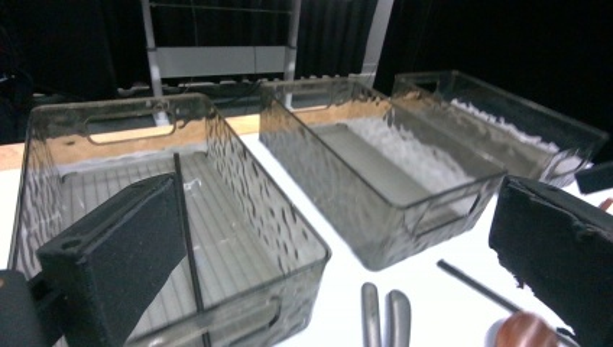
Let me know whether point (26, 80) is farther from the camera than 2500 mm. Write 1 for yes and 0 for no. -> 0
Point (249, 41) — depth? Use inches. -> Looks like 79.5 in.
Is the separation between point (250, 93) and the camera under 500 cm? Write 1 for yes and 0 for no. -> 1
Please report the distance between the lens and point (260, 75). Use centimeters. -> It's 225.8 cm away.
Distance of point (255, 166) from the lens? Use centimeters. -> I'd estimate 26.2 cm.
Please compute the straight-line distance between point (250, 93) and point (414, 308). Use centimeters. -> They're about 205.5 cm apart.
